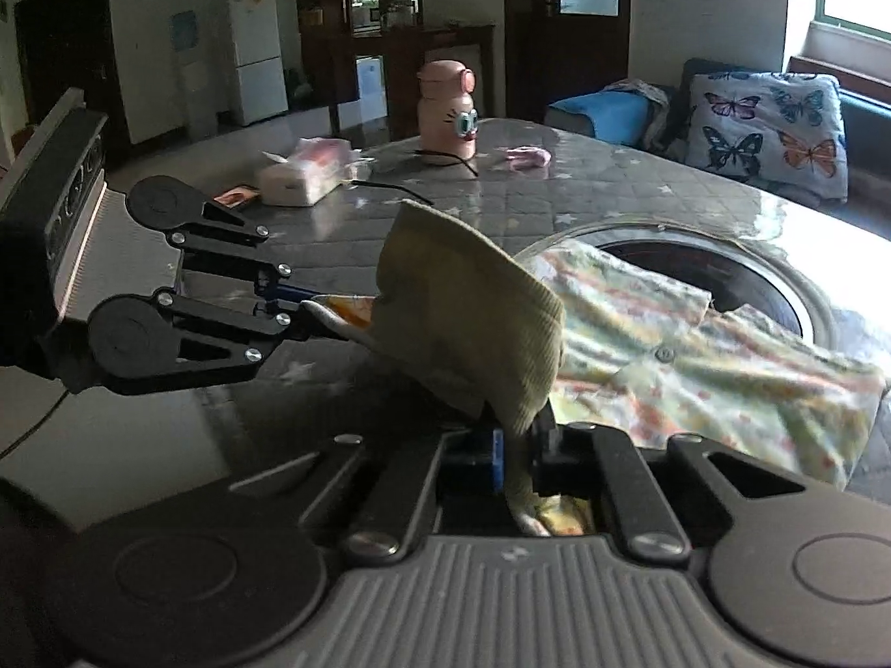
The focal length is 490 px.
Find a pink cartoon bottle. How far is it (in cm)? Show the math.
Pixel: (447, 109)
Opposite edges: (417, 112), (478, 112)
Size in pixels = 478 - 417 = 61 px
Actual size ≈ 8.9 cm
Depth = focal length · actual size / size in pixels = 490 · 8.9 / 61 = 71.5 cm
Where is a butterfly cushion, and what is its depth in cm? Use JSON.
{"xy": [769, 132], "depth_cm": 146.0}
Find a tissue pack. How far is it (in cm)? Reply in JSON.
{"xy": [307, 171], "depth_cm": 56.8}
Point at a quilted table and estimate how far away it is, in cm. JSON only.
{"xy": [580, 187], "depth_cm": 62.0}
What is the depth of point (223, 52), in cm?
359.3
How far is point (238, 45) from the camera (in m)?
3.481
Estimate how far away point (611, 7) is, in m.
2.360
